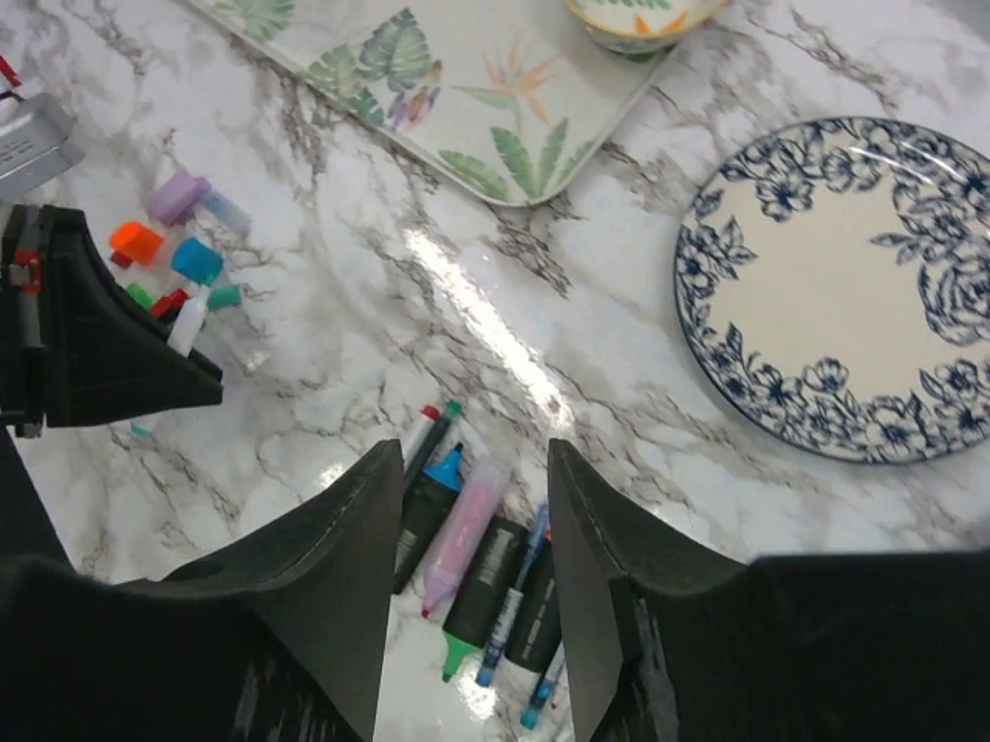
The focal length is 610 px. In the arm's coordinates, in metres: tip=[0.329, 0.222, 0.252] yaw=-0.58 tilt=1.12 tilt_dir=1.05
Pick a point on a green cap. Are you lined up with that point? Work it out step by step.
Green cap: pixel (458, 650)
Where the gripper would land, going straight down: (534, 499)
Gap right in the picture ≈ -0.045 m
Gap up in the picture ≈ -0.086 m
Picture right, in the arm's axes = (cos(yaw), sin(yaw)) = (cos(-0.58), sin(-0.58)) = (0.836, -0.548)
Picture up, in the arm's axes = (-sin(yaw), cos(yaw)) = (0.548, 0.836)
Move = gap right × picture right + gap up × picture up = -0.045 × (0.836, -0.548) + (-0.086) × (0.548, 0.836) = (-0.085, -0.047) m
Target = tip + move = (0.329, 0.222) + (-0.085, -0.047) = (0.244, 0.175) m
Length of the move = √((-0.085)² + (-0.047)²) = 0.097 m
Lined up (within 0.02 m)? 0.097 ≥ 0.02, so no
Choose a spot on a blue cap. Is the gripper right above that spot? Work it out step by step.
Blue cap: pixel (444, 472)
Where the gripper would land, going straight down: (534, 499)
Gap right in the picture ≈ -0.054 m
Gap up in the picture ≈ 0.016 m
Picture right, in the arm's axes = (cos(yaw), sin(yaw)) = (cos(-0.58), sin(-0.58)) = (0.836, -0.548)
Picture up, in the arm's axes = (-sin(yaw), cos(yaw)) = (0.548, 0.836)
Move = gap right × picture right + gap up × picture up = -0.054 × (0.836, -0.548) + 0.016 × (0.548, 0.836) = (-0.036, 0.043) m
Target = tip + move = (0.329, 0.222) + (-0.036, 0.043) = (0.293, 0.265) m
Length of the move = √((-0.036)² + 0.043²) = 0.056 m
Lined up (within 0.02 m)? 0.056 ≥ 0.02, so no
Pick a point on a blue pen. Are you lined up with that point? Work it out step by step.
Blue pen: pixel (537, 534)
Where the gripper would land, going straight down: (534, 499)
Gap right in the picture ≈ 0.001 m
Gap up in the picture ≈ -0.021 m
Picture right, in the arm's axes = (cos(yaw), sin(yaw)) = (cos(-0.58), sin(-0.58)) = (0.836, -0.548)
Picture up, in the arm's axes = (-sin(yaw), cos(yaw)) = (0.548, 0.836)
Move = gap right × picture right + gap up × picture up = 0.001 × (0.836, -0.548) + (-0.021) × (0.548, 0.836) = (-0.011, -0.018) m
Target = tip + move = (0.329, 0.222) + (-0.011, -0.018) = (0.318, 0.204) m
Length of the move = √((-0.011)² + (-0.018)²) = 0.021 m
Lined up (within 0.02 m)? 0.021 ≥ 0.02, so no
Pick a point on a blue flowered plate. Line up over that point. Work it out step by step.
Blue flowered plate: pixel (832, 269)
Where the gripper would land, going straight down: (534, 499)
Gap right in the picture ≈ 0.189 m
Gap up in the picture ≈ 0.135 m
Picture right, in the arm's axes = (cos(yaw), sin(yaw)) = (cos(-0.58), sin(-0.58)) = (0.836, -0.548)
Picture up, in the arm's axes = (-sin(yaw), cos(yaw)) = (0.548, 0.836)
Move = gap right × picture right + gap up × picture up = 0.189 × (0.836, -0.548) + 0.135 × (0.548, 0.836) = (0.232, 0.009) m
Target = tip + move = (0.329, 0.222) + (0.232, 0.009) = (0.561, 0.231) m
Length of the move = √(0.232² + 0.009²) = 0.232 m
Lined up before moving (within 0.02 m)? 0.232 ≥ 0.02, so no
